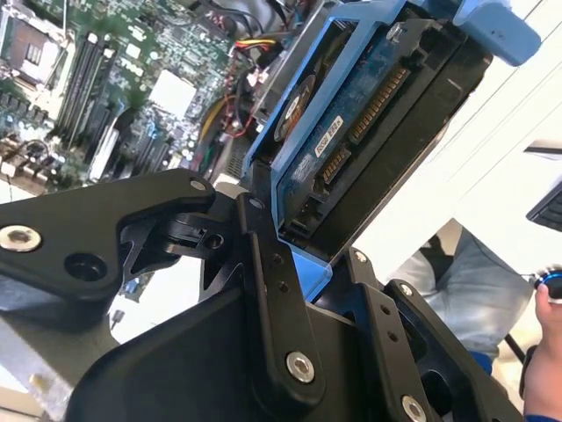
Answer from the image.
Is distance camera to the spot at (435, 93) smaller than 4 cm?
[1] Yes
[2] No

2

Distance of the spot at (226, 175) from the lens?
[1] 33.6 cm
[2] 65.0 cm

1

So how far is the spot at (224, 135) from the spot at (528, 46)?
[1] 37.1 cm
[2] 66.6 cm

1

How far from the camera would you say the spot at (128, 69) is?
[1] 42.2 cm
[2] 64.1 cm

1

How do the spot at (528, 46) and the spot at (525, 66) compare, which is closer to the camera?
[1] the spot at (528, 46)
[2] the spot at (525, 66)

1

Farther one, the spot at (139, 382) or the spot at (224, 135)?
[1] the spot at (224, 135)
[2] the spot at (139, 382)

1

